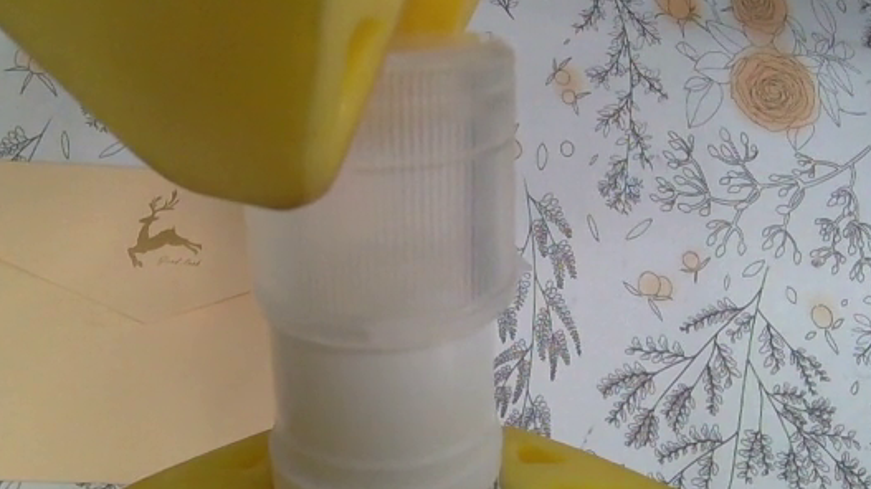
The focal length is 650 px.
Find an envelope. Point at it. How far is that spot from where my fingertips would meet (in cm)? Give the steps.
Where the fingertips would meet: pixel (391, 461), depth ≈ 9.4 cm
Envelope: pixel (55, 322), depth ≈ 22.0 cm
Ahead = object depth − fingertip depth = 22.0 − 9.4 = 12.6 cm
Right of the fingertips ≈ -11.3 cm
Down from the fingertips ≈ -0.1 cm
Straight-line distance = √(ahead² + right² + down²) = √(12.6² + (-11.3)² + (-0.1)²) = 16.9 cm
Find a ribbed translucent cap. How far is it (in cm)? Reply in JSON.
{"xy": [397, 261], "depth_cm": 5.8}
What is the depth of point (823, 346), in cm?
24.3
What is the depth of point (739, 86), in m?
0.271
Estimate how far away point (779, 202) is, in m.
0.258
